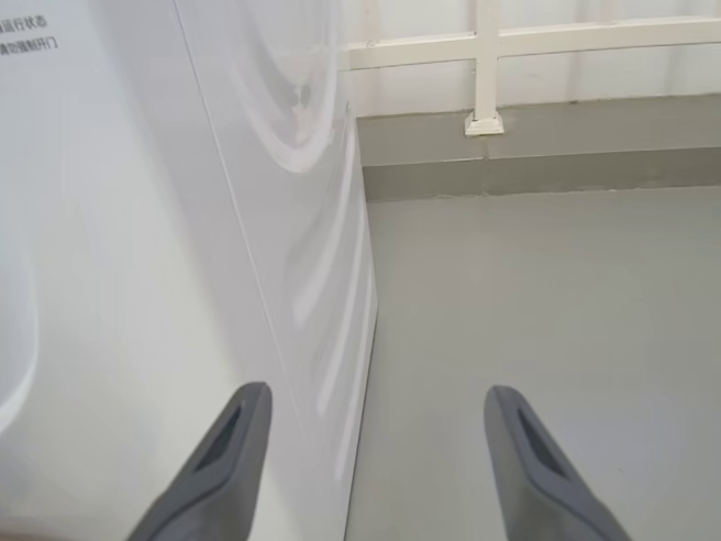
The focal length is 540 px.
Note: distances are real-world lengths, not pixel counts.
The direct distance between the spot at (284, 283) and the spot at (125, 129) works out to 15.7 cm.
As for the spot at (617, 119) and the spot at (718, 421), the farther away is the spot at (617, 119).
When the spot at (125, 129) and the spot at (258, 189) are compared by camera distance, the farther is the spot at (258, 189).
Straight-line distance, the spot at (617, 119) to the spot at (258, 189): 95.1 cm.
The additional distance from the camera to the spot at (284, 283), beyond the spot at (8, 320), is 5.9 cm.
